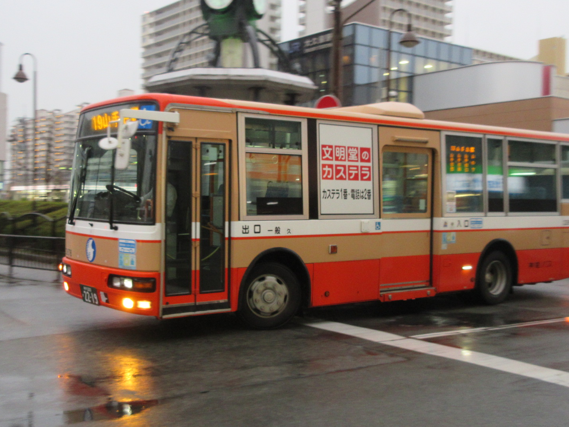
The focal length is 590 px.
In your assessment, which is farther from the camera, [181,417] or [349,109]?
[349,109]

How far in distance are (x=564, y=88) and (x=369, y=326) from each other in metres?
44.1

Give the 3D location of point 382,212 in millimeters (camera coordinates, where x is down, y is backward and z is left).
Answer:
(-15, -9022, -1480)

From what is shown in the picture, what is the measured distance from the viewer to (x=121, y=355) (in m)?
6.61

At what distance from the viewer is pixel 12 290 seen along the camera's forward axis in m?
11.2

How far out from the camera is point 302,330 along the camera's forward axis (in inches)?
319

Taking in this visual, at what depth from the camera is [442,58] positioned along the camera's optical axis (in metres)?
54.6

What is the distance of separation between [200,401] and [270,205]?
129 inches

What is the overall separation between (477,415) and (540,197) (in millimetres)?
7188

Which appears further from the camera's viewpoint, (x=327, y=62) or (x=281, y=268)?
(x=327, y=62)

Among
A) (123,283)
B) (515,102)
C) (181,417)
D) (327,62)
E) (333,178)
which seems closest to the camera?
(181,417)

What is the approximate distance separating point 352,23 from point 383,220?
39.2 meters

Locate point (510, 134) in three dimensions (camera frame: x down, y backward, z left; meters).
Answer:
(-1.41, -10.71, -4.01)

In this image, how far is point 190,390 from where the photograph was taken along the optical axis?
5.40m

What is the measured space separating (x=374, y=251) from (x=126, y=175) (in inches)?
152

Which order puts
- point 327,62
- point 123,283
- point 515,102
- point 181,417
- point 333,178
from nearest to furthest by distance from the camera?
point 181,417 < point 123,283 < point 333,178 < point 515,102 < point 327,62

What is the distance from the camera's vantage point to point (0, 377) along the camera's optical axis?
18.6ft

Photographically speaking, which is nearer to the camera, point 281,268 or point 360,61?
point 281,268

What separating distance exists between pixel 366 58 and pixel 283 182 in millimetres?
41189

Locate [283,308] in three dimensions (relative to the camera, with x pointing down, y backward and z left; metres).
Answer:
(1.30, -8.10, 0.02)

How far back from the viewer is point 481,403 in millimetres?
5252

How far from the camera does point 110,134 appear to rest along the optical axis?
7.08m

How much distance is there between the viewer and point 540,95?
1720 inches
